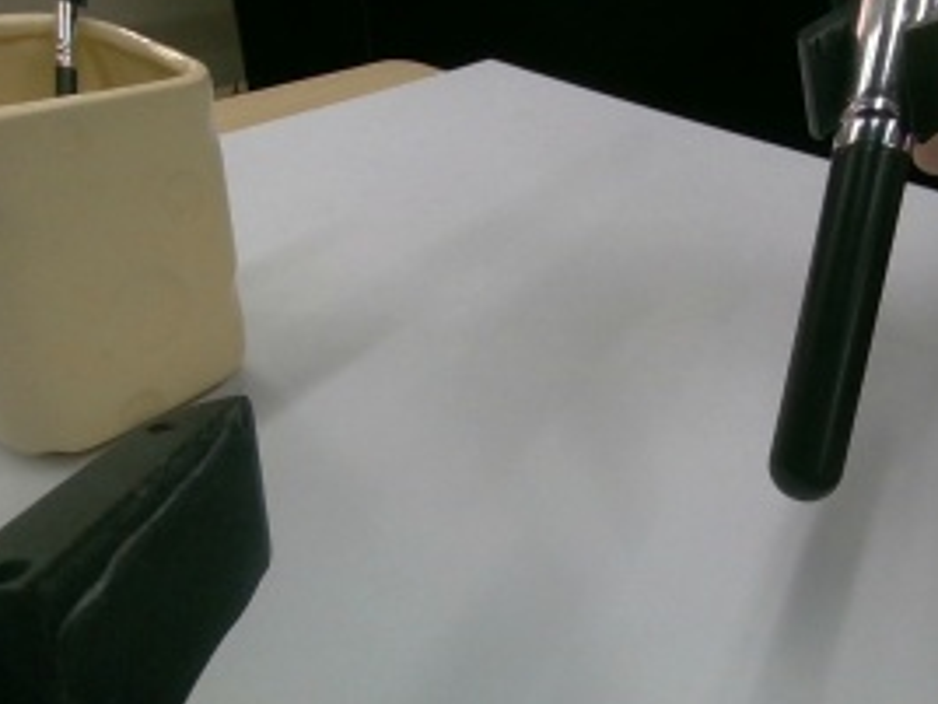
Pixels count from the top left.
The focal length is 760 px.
Q1. If the cup stays put and the black handle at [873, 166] is nudged sideways toward it, is the black handle nudged left or right?
A1. left

Q2. If a robot asked for the rightmost of the cup and the black handle picked the cup, did it make a mistake?
A2. yes

